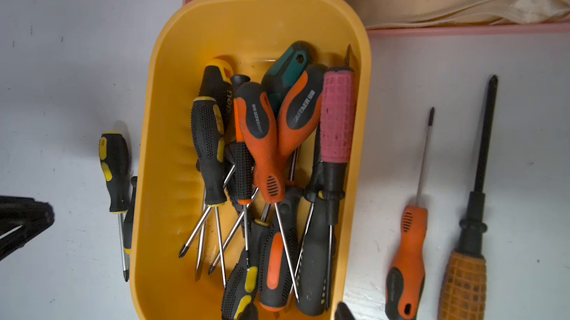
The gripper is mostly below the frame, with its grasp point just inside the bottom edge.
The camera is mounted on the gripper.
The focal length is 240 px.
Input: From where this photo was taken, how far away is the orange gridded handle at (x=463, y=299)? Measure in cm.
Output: approx. 16.1 cm
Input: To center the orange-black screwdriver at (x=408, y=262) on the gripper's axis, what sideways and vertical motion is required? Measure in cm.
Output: right by 8.4 cm, down by 4.0 cm
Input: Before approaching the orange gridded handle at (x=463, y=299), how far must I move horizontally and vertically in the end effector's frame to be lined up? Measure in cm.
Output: right by 11.5 cm, down by 5.2 cm
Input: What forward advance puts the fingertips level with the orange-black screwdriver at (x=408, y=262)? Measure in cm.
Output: approx. 6.8 cm
